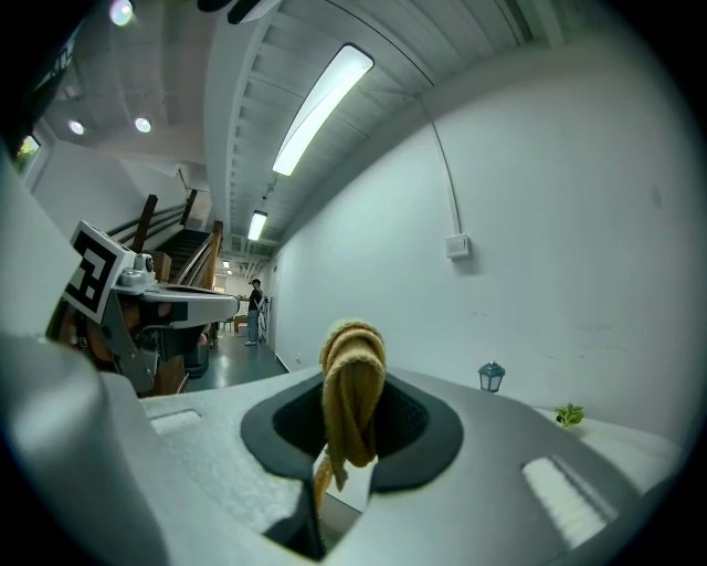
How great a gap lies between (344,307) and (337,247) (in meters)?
0.522

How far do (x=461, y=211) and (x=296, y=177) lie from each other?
6.285ft

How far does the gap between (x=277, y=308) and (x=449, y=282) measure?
297.5cm

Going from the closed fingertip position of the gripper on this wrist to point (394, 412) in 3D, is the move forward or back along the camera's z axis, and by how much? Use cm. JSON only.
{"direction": "back", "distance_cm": 3.2}

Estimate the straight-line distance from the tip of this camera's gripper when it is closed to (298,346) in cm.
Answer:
201.5

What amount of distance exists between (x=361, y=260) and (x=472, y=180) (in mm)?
769

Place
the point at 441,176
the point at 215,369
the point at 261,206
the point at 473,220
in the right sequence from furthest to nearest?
the point at 261,206 > the point at 215,369 > the point at 441,176 > the point at 473,220

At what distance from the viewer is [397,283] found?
844mm

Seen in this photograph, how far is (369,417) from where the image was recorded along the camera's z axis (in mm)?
79

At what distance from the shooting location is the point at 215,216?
217.4cm

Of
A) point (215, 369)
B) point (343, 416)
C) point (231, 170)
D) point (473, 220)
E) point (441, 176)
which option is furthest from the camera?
point (215, 369)

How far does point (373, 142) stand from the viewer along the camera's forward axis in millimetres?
1149

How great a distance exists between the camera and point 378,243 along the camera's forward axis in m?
0.996

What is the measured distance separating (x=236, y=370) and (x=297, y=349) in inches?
44.66

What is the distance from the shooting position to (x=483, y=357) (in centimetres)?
47.2

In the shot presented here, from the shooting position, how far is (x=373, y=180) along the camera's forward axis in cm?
109.1

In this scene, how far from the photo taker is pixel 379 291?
36.99 inches

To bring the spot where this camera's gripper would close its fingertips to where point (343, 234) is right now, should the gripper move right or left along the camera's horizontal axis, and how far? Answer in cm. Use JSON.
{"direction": "left", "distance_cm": 7.4}

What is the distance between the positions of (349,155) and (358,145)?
0.510ft

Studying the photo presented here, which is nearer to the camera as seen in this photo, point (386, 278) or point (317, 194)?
point (386, 278)

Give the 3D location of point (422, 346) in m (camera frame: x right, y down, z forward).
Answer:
(0.310, 0.290, 0.679)

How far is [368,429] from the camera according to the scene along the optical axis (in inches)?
3.13

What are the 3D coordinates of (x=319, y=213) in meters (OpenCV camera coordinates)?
(-0.376, -0.771, 1.805)

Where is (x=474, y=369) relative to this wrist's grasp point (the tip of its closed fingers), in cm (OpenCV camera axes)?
(45.3, 27.1, 38.0)

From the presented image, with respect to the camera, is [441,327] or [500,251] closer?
[500,251]

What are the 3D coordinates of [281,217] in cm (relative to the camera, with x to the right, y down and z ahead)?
(-128.4, -115.1, 274.1)
